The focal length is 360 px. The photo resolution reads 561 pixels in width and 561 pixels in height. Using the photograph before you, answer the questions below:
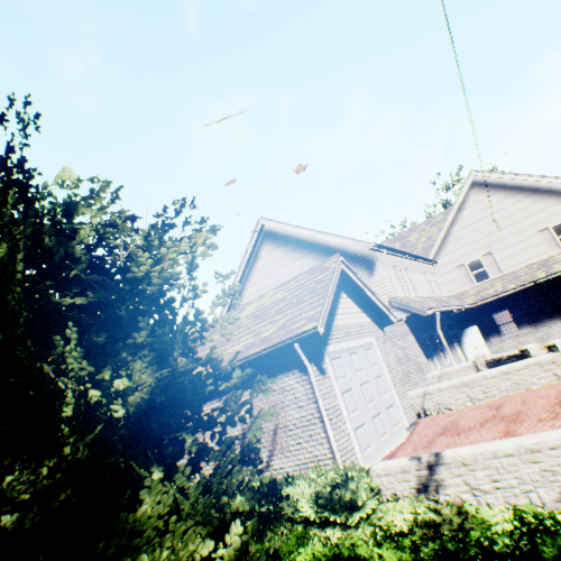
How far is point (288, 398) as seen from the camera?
32.0 ft

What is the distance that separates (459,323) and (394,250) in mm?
9030

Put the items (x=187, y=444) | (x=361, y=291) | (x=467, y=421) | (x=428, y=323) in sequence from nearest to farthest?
(x=187, y=444) < (x=467, y=421) < (x=361, y=291) < (x=428, y=323)

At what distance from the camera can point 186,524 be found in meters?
2.64

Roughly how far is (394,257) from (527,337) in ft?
32.8

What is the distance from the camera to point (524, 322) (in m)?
20.9

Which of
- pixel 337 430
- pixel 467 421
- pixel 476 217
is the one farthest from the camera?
pixel 476 217

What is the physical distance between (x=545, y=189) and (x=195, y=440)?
81.7ft

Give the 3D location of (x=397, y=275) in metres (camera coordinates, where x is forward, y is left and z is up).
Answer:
(17.17, -5.69, 0.27)

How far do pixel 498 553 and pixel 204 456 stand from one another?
10.8 ft

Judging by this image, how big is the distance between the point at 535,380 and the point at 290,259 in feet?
39.1

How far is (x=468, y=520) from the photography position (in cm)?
667

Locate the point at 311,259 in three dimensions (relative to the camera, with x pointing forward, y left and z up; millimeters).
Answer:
(18405, -1616, 1097)

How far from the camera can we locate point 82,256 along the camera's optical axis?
3063 millimetres

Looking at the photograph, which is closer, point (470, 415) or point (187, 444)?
point (187, 444)

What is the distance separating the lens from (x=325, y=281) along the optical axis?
10.8m

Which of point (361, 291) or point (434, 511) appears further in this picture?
point (361, 291)

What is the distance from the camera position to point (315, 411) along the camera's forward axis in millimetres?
9239

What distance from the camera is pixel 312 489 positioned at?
8.33 m

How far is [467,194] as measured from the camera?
75.1ft

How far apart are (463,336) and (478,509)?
53.4ft

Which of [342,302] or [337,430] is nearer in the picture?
[337,430]

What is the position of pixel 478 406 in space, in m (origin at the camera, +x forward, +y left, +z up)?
(11.34, -6.21, -3.92)
